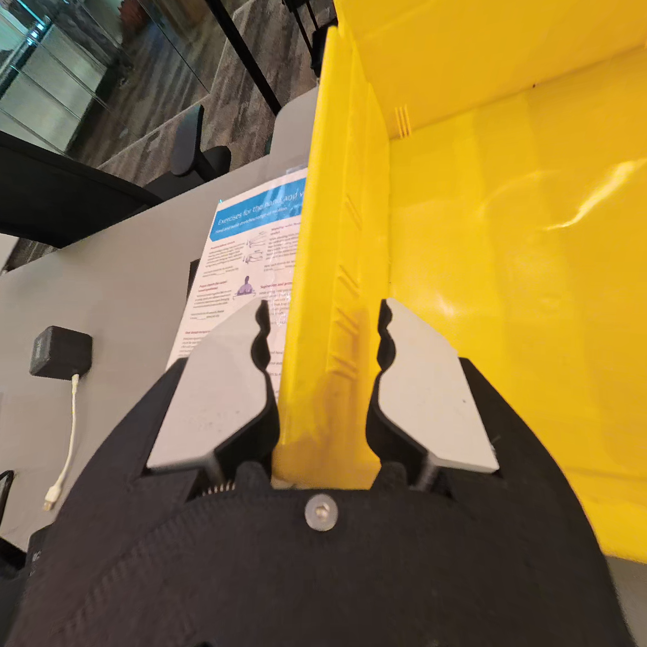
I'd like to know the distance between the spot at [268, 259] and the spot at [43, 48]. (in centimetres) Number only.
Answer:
583.5
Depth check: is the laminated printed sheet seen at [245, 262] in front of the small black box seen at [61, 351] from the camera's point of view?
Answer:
Yes.
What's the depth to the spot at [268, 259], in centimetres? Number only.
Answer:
27.9
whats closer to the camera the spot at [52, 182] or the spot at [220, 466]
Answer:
spot at [220, 466]
